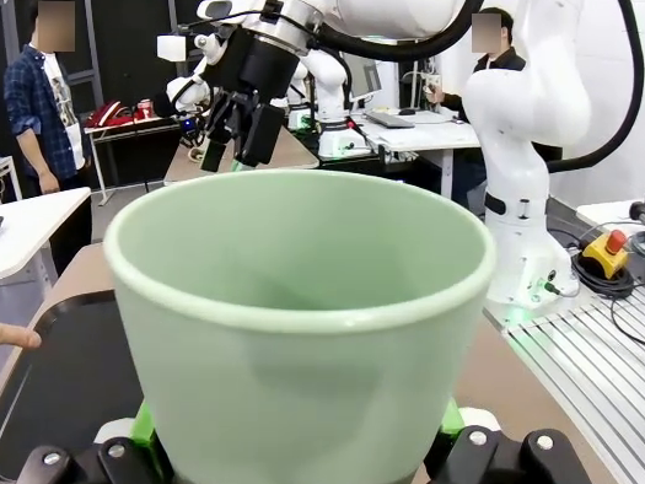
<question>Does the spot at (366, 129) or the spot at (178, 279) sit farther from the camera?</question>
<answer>spot at (366, 129)</answer>
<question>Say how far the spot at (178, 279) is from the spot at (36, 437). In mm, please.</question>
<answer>374</answer>
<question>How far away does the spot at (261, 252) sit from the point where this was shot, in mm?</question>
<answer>135</answer>
